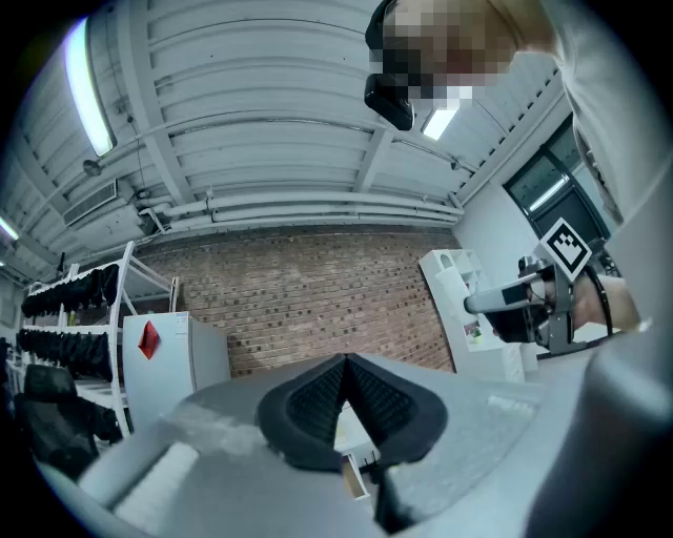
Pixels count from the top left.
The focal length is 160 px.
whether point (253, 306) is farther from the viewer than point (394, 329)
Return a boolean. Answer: false
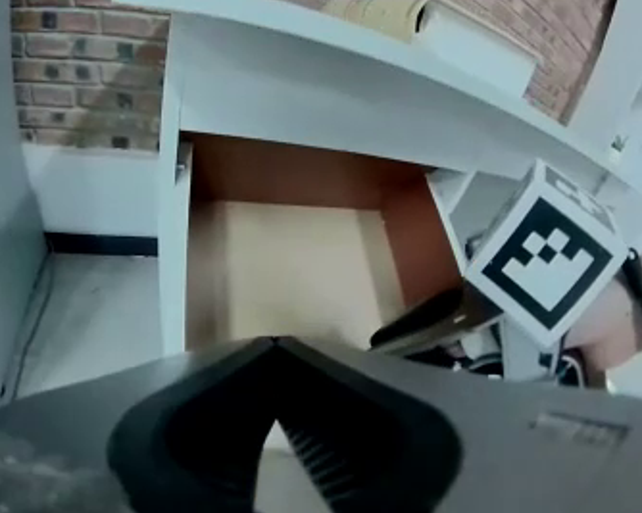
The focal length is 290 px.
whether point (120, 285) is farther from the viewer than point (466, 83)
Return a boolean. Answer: true
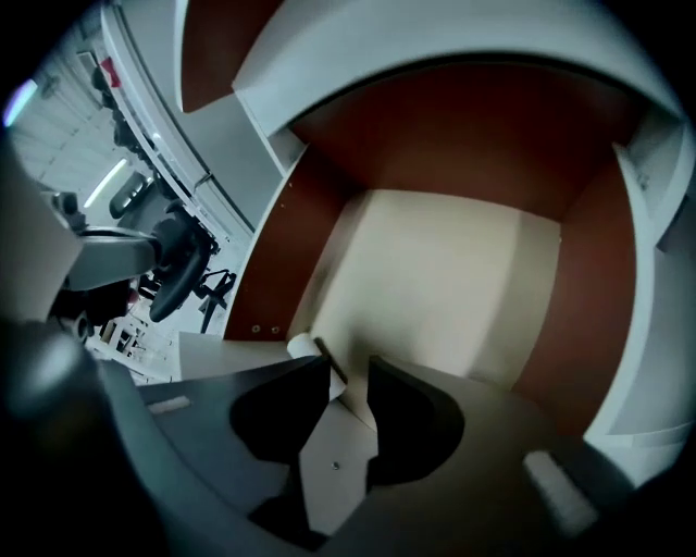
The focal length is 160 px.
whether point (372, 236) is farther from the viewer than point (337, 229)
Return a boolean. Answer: false
